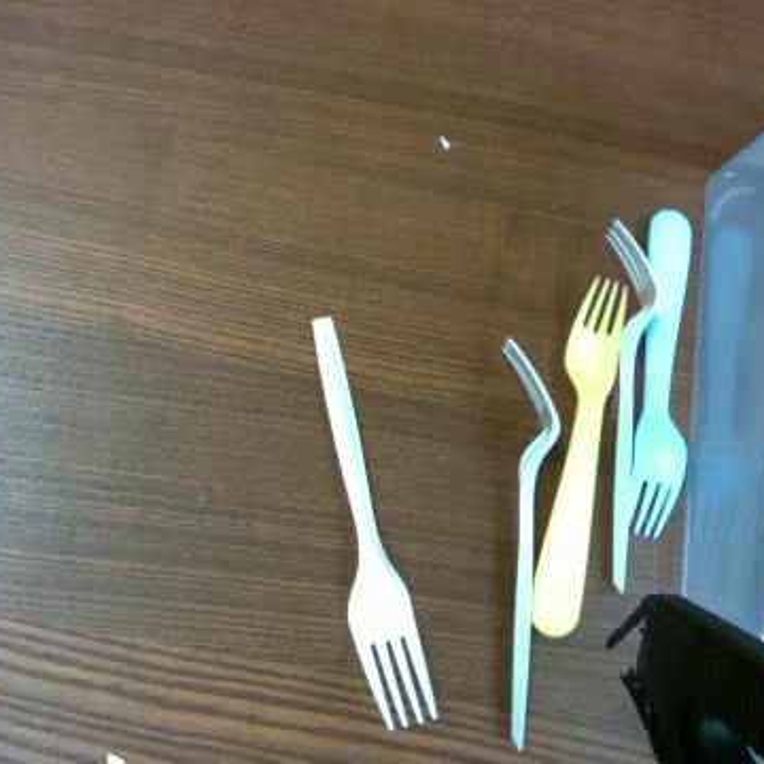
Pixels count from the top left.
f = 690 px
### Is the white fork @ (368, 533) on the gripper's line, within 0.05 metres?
Nope.

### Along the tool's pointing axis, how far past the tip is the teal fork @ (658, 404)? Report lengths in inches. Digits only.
8.1

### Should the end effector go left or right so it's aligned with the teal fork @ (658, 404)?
right

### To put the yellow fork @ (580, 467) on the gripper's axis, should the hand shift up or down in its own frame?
down

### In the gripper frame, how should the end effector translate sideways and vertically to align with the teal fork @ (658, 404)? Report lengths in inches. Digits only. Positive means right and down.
(6.2, 2.9)

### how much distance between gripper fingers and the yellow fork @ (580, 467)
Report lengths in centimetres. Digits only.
23.5

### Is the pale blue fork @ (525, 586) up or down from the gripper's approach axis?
down

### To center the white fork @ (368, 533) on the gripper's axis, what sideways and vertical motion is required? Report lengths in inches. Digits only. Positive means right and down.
(0.9, 4.2)

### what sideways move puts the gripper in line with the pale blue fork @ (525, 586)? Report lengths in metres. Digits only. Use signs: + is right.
0.089

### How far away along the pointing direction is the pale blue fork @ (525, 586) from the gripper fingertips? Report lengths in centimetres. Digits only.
15.1

